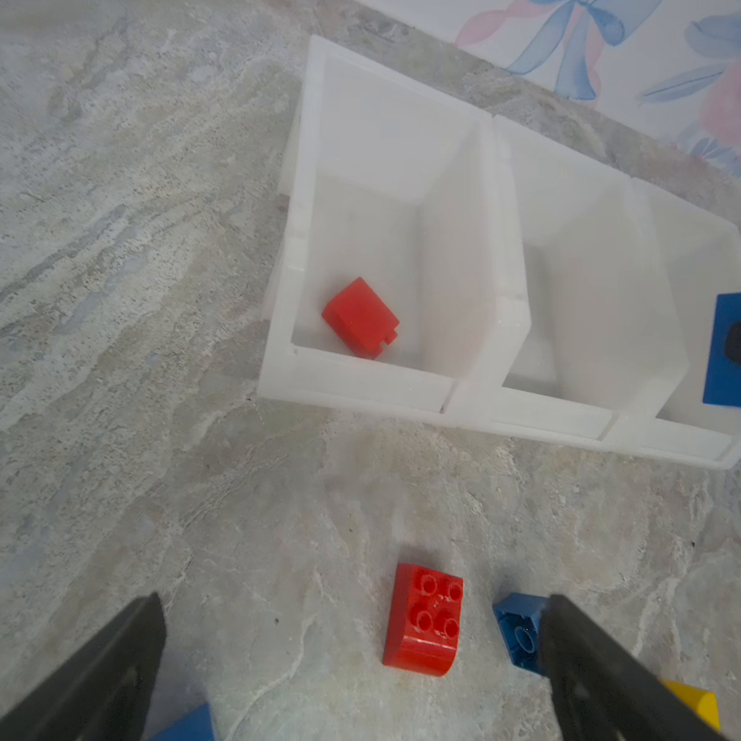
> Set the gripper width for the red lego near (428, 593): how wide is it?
3.6 centimeters, roughly.
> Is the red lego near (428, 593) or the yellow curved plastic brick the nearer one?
The red lego, it seems.
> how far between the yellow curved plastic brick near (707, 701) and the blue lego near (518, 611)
It's about 13.1 centimeters.
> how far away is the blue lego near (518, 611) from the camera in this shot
About 23.4 centimeters.
